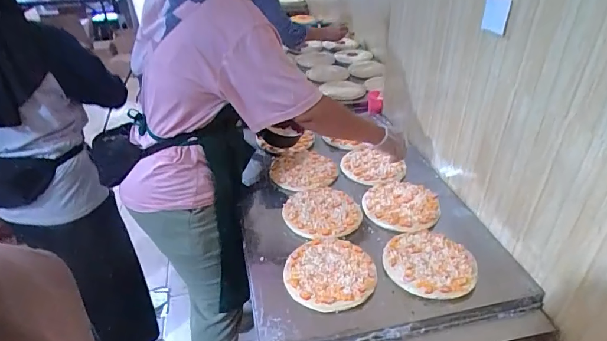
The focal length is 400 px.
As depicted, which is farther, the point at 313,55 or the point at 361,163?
the point at 313,55

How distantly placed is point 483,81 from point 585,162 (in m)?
0.379

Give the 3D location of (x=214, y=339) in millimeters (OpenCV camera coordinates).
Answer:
(-265, 501, 1179)

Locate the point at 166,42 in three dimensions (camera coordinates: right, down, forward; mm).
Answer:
(-296, -278, 862)

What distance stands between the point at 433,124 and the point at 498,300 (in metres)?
0.634

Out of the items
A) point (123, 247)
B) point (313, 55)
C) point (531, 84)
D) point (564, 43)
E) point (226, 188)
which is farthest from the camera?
point (313, 55)

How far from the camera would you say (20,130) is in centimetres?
107.2

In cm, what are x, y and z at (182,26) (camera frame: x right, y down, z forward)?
(-26.4, -31.4, 86.4)

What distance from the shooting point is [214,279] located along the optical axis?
42.47 inches

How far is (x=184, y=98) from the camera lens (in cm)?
94.1

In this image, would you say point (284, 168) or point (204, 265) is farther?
point (284, 168)

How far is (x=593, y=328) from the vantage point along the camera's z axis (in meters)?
0.742

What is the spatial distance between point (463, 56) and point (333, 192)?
0.513m

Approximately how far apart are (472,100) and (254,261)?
72.1cm

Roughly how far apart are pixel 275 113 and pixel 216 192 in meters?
0.256

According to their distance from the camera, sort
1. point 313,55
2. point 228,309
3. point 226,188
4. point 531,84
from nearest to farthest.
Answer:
1. point 531,84
2. point 226,188
3. point 228,309
4. point 313,55

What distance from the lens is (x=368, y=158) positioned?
1267 millimetres

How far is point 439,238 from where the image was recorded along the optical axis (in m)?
0.944

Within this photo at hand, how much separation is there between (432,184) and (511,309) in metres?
0.479

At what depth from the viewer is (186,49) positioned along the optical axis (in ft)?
2.808

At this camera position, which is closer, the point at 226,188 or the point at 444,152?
the point at 226,188

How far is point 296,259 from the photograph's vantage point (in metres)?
0.905

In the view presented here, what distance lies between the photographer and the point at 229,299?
110.4 cm
